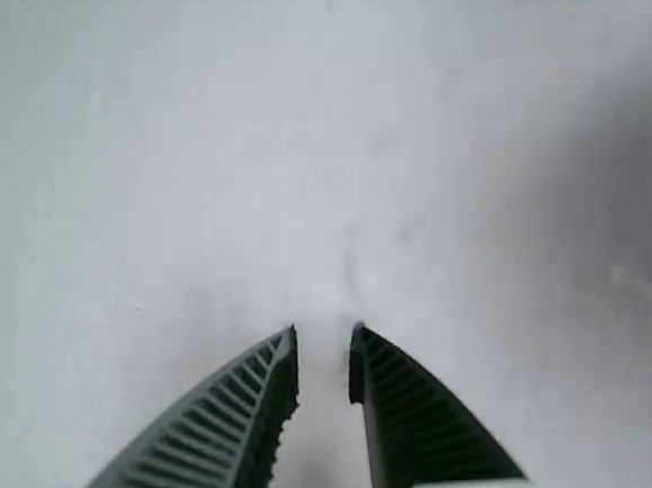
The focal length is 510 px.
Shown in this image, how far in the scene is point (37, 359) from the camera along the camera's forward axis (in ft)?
0.75

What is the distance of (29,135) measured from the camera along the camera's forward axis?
1.011 feet

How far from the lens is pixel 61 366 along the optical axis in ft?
0.72

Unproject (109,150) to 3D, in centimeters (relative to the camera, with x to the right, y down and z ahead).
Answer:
(-11.3, -4.9, 26.5)

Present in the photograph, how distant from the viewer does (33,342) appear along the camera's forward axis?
234 millimetres

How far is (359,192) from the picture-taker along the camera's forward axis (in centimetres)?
18.7

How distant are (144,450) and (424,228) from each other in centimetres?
11.2

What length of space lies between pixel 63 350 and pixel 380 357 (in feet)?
0.54

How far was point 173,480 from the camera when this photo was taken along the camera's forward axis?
82mm

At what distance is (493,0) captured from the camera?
7.64 inches

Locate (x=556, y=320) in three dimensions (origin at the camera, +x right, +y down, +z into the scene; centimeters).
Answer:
(6.4, 2.1, 14.2)

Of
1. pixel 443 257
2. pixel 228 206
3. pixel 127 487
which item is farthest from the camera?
pixel 228 206

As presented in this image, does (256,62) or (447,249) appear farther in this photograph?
(256,62)

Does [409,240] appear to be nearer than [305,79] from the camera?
Yes

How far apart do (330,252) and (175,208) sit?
3.30 inches

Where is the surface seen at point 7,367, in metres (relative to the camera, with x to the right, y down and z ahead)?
(-0.148, 0.057, 0.235)

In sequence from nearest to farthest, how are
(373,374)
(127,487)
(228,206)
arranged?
1. (127,487)
2. (373,374)
3. (228,206)

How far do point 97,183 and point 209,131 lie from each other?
6.9 cm

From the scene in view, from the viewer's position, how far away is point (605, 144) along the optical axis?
0.508 feet

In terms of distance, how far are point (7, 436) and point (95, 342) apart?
5.7 centimetres

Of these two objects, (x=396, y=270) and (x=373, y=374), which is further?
(x=396, y=270)

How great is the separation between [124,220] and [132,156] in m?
0.04

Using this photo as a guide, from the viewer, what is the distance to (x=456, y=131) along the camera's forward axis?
0.18 metres
